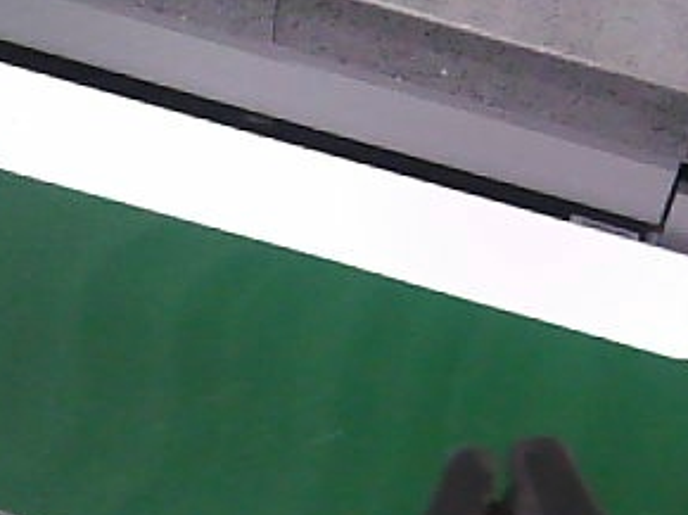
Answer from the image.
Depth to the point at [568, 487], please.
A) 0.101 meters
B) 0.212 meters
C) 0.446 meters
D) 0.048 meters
A
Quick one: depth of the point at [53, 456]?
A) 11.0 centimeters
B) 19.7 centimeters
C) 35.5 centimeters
C
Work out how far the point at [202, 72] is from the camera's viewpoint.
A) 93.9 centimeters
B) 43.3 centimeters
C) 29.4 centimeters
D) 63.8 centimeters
D
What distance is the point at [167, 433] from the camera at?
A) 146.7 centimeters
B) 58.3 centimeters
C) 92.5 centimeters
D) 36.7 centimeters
D
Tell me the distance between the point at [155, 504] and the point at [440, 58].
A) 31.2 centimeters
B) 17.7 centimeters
A
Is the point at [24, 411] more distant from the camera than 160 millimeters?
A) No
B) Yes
B
